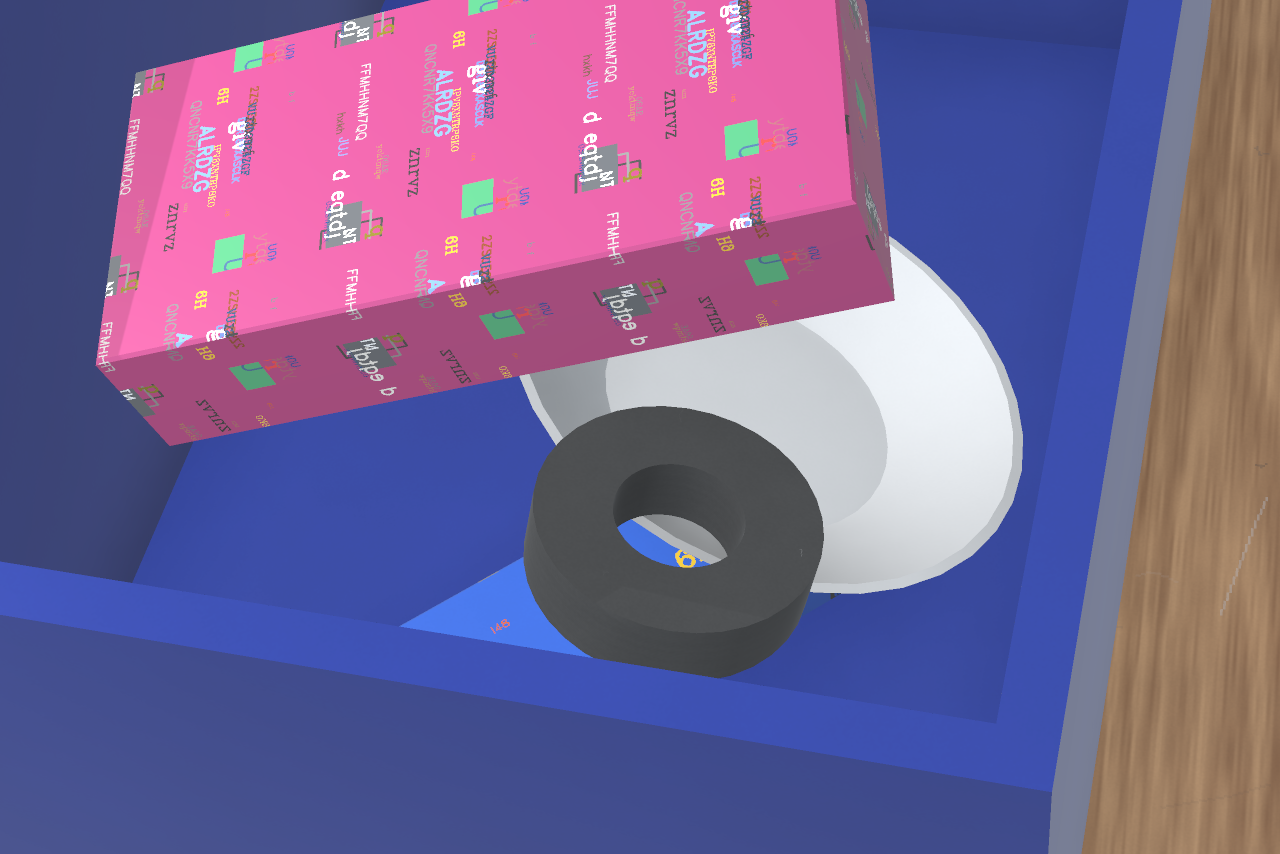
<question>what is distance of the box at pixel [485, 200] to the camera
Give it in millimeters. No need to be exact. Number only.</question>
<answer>506</answer>
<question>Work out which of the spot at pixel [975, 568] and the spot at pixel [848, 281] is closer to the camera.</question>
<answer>spot at pixel [848, 281]</answer>
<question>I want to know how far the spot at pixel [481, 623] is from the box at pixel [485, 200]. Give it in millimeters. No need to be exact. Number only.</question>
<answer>166</answer>
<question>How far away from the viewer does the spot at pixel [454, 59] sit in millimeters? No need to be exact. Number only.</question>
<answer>532</answer>
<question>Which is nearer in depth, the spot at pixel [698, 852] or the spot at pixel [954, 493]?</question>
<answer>spot at pixel [698, 852]</answer>
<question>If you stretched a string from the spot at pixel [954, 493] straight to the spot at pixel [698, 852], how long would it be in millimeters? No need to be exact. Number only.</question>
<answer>210</answer>
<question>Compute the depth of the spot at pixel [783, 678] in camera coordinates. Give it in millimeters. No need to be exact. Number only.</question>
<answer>655</answer>
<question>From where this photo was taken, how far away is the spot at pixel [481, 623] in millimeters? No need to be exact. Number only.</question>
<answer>635</answer>
